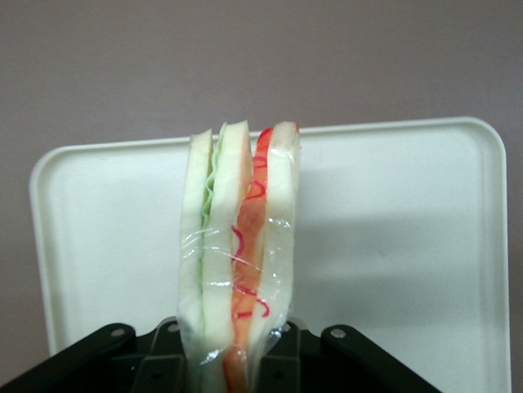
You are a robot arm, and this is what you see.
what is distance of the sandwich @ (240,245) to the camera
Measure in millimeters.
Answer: Around 112 mm.
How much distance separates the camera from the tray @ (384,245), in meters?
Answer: Around 0.269 m.
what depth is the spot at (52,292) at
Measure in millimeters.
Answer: Around 265 mm.
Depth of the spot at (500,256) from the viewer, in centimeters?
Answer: Around 27.1 cm.
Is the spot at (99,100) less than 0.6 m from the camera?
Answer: Yes.
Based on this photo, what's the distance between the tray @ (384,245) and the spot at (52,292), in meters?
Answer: Around 0.283 m.
